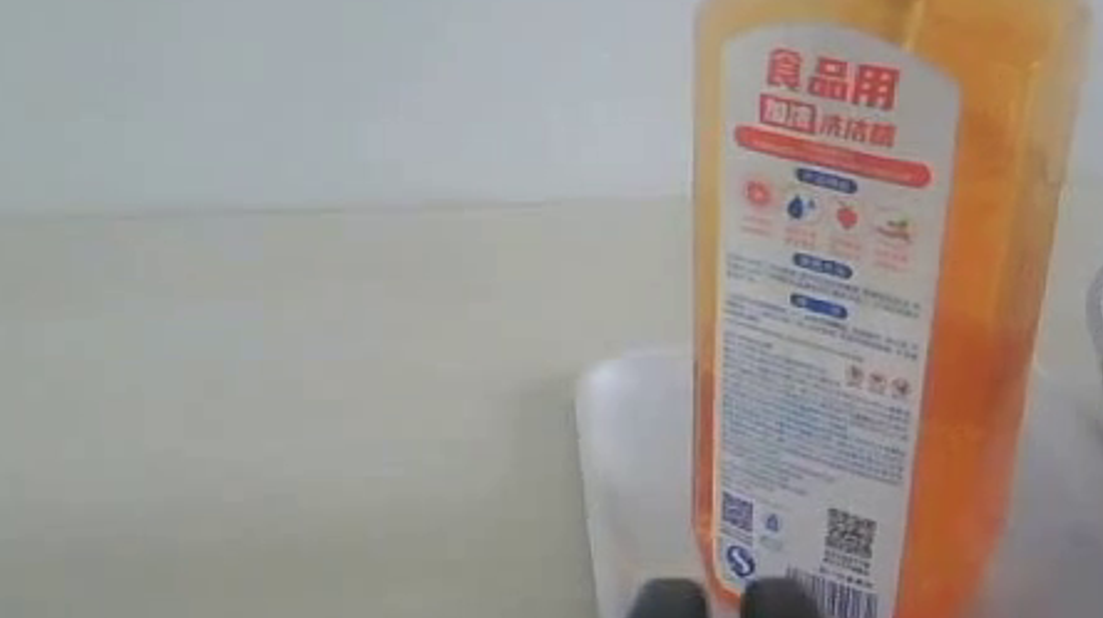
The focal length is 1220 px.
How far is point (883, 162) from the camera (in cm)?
29.8
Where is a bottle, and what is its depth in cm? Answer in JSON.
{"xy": [893, 48], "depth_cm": 28.3}
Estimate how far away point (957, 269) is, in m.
0.303
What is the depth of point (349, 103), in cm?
62.7
